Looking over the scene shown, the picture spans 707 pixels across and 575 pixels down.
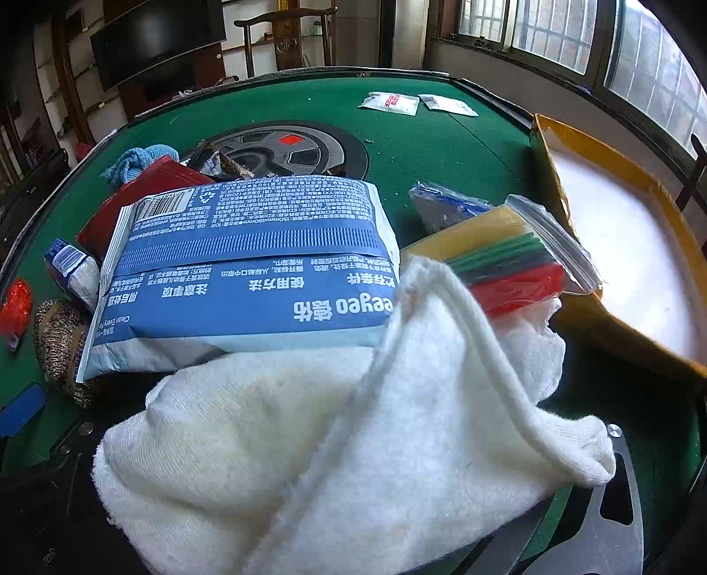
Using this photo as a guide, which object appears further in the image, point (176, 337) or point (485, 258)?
point (485, 258)

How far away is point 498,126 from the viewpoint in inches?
11.55

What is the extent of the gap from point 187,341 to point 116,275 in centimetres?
4.5

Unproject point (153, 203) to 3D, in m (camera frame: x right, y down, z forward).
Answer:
(-0.085, -0.037, 0.090)

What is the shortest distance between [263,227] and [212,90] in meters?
0.61

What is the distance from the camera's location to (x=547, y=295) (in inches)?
2.99

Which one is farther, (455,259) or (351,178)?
(351,178)

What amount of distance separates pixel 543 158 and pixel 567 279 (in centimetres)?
18.1

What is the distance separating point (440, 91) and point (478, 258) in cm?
47.9

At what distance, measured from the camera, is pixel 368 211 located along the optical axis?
95 millimetres

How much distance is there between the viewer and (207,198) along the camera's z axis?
9.1 centimetres

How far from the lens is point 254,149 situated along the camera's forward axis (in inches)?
8.98

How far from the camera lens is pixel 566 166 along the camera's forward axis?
0.726 feet

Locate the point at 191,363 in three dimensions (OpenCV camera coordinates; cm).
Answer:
(-4.5, 2.1, 6.6)

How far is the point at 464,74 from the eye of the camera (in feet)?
3.81

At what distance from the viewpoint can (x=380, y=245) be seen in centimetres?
8.7

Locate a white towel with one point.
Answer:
(354, 442)

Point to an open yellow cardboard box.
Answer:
(619, 239)

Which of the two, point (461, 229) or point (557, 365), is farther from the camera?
point (461, 229)
